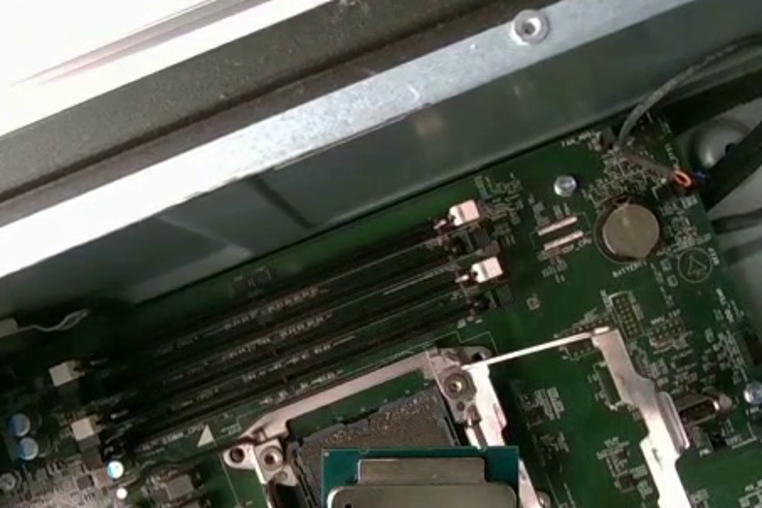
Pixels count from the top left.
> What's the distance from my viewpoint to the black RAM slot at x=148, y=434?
24.1 centimeters.
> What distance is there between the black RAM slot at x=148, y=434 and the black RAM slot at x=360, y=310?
8.9 centimeters.
